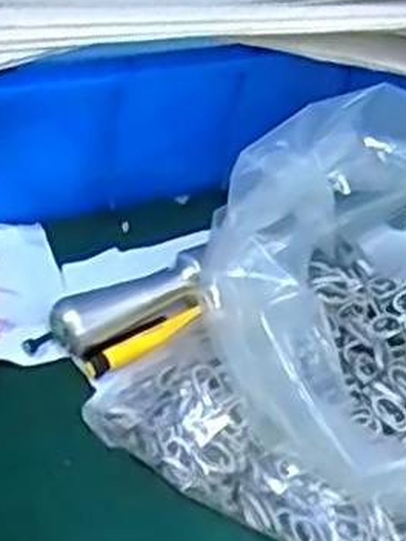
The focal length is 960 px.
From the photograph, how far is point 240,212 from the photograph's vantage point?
0.36m

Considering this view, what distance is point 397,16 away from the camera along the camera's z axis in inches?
14.32

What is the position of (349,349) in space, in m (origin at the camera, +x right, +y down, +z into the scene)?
(0.054, 0.029, 0.356)

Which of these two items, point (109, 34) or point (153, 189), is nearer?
point (109, 34)

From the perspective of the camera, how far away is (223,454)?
0.34 m

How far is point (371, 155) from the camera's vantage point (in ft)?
1.23

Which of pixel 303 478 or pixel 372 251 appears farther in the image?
pixel 372 251

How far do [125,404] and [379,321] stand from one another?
10.1 cm

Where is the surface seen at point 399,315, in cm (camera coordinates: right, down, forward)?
(7.5, 1.7, 37.5)

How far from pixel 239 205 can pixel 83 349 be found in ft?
0.27

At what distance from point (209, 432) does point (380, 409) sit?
2.38 inches

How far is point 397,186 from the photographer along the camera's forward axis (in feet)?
1.22

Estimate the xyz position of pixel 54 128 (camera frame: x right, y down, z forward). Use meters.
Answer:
(-0.061, -0.058, 0.384)

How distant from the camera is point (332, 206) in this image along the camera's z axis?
381 millimetres

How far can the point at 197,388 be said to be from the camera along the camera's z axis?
349 mm

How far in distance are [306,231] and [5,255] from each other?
12.9 centimetres

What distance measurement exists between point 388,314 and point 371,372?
0.03 metres

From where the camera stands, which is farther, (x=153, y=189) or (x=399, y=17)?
(x=153, y=189)

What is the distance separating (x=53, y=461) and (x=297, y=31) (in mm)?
196

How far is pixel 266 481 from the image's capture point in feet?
1.10

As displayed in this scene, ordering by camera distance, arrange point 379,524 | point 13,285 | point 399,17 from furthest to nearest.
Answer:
point 13,285
point 399,17
point 379,524

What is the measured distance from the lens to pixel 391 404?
34.5 cm

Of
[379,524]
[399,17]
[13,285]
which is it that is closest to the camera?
[379,524]
